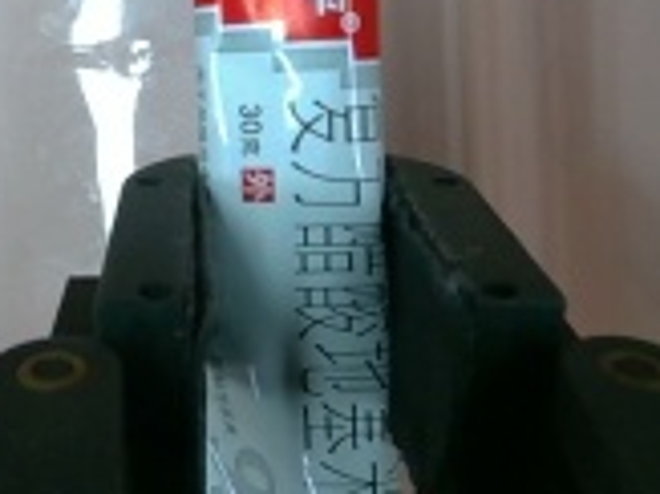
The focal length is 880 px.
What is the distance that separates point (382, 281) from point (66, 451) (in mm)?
45

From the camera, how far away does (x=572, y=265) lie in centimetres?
20.1

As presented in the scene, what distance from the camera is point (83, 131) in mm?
193

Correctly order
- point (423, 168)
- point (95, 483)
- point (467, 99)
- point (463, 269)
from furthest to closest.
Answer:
1. point (467, 99)
2. point (423, 168)
3. point (463, 269)
4. point (95, 483)

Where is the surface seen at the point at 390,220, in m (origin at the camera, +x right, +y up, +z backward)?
(0.006, 0.003, -0.097)

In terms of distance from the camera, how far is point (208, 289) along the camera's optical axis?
9.6 cm

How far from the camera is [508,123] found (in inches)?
7.66

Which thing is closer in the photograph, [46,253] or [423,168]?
[423,168]

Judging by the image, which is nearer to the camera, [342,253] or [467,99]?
[342,253]

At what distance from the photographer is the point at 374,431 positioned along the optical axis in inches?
3.80

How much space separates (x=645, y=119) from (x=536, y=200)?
1.11 inches

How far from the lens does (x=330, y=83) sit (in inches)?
3.65

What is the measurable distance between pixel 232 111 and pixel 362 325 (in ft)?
0.09

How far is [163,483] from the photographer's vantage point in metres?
0.08

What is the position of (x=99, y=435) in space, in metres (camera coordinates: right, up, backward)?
(-0.016, -0.013, -0.062)

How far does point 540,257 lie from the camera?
0.658 feet

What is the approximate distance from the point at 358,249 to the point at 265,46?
0.02 metres

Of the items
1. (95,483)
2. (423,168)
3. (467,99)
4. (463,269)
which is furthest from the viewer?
(467,99)

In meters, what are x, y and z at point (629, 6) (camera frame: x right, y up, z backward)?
(0.063, 0.051, -0.190)

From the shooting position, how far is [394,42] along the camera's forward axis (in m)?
0.19

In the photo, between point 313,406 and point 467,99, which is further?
point 467,99

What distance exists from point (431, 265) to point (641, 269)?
130 millimetres
